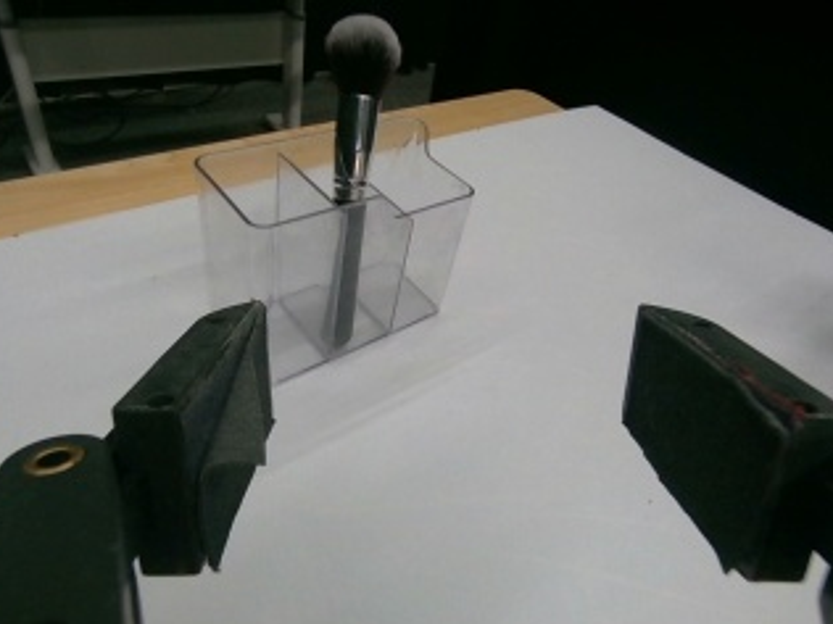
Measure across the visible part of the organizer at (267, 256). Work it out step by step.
Actual span ≈ 13.1 cm
Opposite edges: (208, 275), (461, 223)
Apparent span = sqrt((461 - 208)^2 + (275 - 223)^2) = 258 px
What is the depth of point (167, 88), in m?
2.028
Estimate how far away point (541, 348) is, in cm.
34.7
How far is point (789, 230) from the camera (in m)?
0.511
